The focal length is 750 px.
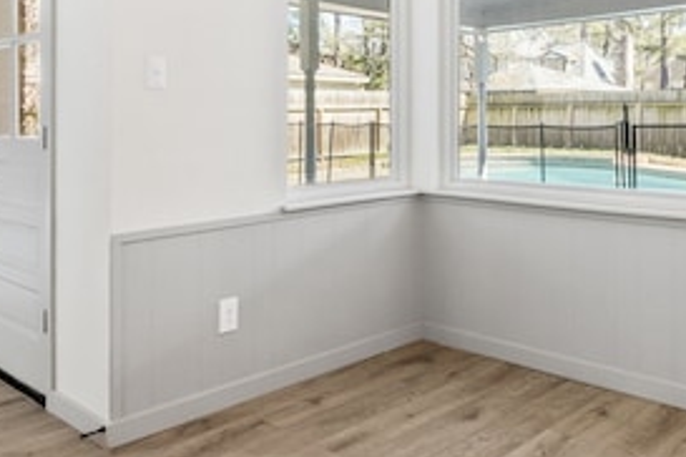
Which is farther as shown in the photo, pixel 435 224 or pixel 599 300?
pixel 435 224

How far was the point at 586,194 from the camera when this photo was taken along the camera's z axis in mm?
3291

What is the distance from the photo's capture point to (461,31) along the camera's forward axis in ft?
12.3

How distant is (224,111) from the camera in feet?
10.1

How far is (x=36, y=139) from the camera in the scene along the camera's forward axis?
3209 millimetres

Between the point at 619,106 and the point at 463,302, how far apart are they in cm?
123

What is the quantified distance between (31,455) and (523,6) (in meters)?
2.76

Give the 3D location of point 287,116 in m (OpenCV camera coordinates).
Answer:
(-0.23, -0.50, 3.34)

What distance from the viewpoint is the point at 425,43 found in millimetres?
3774

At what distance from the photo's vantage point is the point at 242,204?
126 inches

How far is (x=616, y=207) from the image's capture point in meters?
3.15

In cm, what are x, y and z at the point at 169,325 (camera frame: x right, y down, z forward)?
(-64, 35, 302)

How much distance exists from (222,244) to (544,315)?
4.80ft

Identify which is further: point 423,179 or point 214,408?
point 423,179

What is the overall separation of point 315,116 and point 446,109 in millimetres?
707

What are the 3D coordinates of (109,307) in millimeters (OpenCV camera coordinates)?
(-817, 262, 2867)

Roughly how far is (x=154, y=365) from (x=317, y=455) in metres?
0.71

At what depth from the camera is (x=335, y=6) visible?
358 cm

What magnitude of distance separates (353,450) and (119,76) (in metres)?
1.56

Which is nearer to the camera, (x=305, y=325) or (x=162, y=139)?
(x=162, y=139)

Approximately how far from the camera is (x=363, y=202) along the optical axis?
3.63 m
